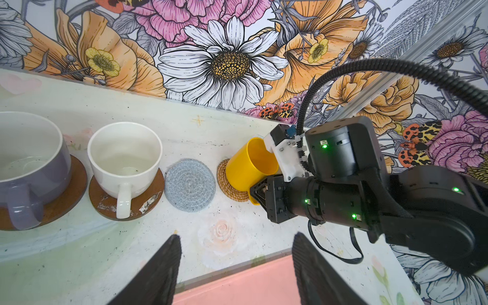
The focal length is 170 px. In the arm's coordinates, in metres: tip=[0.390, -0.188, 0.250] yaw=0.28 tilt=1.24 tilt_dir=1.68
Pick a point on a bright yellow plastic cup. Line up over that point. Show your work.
Bright yellow plastic cup: pixel (248, 164)
Going straight down, the gripper lands at: (164, 288)
Error right in the picture ≈ 0.089 m
Error up in the picture ≈ 0.168 m
Picture right, in the arm's axes = (cos(yaw), sin(yaw)) = (cos(0.28), sin(0.28)) = (0.961, 0.276)
Picture up, in the arm's axes = (-sin(yaw), cos(yaw)) = (-0.276, 0.961)
Move = error right × picture right + error up × picture up = 0.089 × (0.961, 0.276) + 0.168 × (-0.276, 0.961) = (0.039, 0.186) m
Goal = tip + move = (0.390, -0.188) + (0.039, 0.186) = (0.429, -0.002) m
Distance to move = √(0.039² + 0.186²) = 0.190 m
Already lined up (within 0.02 m)? 0.190 ≥ 0.02, so no
